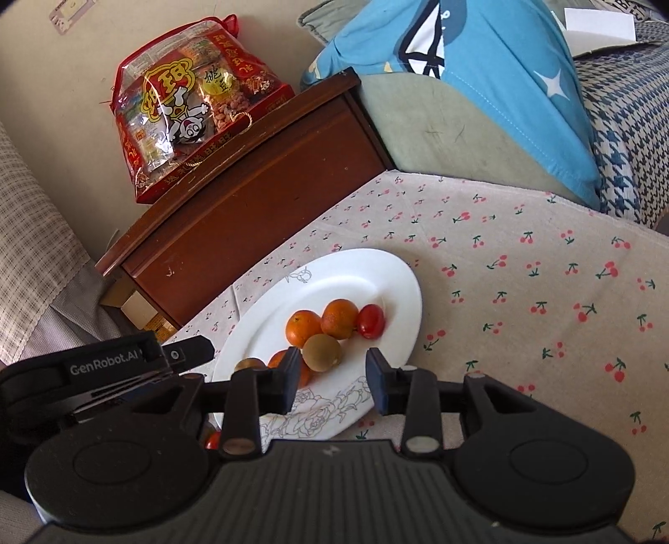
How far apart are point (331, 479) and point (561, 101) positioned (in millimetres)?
253

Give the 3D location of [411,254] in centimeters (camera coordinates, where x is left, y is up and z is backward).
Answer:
(-7.4, 2.5, -27.5)

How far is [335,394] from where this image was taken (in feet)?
0.660

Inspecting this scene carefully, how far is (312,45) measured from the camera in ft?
2.110

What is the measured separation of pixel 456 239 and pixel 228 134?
19.74 inches

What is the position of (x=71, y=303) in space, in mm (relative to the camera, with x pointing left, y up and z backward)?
(555, -48, -496)

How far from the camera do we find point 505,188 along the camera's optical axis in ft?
0.805

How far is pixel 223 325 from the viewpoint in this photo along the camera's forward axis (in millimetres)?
373

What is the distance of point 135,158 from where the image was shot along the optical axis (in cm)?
54.8

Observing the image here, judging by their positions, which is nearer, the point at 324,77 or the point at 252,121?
the point at 324,77

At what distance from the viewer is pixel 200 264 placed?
0.451 meters

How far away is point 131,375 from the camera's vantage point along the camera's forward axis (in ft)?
0.369

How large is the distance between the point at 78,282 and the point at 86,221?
0.282m

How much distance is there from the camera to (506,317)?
17.3 cm

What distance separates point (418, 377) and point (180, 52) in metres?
0.688

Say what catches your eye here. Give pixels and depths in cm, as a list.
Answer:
- cherry tomato [371, 320]: 21.5 cm

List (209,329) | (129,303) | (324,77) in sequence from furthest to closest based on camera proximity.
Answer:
(129,303) → (324,77) → (209,329)

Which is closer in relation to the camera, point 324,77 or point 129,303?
point 324,77
